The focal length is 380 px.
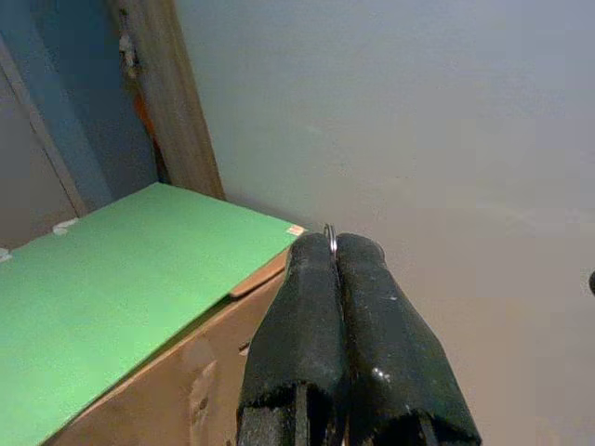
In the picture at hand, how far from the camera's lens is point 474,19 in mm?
358

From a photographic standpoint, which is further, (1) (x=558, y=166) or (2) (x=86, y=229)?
(2) (x=86, y=229)

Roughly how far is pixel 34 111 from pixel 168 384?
37.66 inches

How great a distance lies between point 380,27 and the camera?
417mm

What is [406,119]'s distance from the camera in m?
0.452

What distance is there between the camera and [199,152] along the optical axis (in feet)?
2.643

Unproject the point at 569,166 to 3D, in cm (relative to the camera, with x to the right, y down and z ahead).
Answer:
(26.4, -5.4, 37.1)

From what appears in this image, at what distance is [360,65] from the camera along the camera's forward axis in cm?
45.5

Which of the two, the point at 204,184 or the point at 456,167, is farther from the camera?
the point at 204,184

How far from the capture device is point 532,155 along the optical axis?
38.6 centimetres

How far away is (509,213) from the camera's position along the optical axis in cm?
43.0

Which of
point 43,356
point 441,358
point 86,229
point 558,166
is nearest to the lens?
point 441,358

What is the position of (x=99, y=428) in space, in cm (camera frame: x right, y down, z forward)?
(-21.6, 22.2, 40.5)

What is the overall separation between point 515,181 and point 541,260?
10.2cm

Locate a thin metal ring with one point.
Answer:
[329, 238]

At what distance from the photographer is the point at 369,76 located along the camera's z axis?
17.90 inches

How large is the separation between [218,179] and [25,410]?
0.493 metres
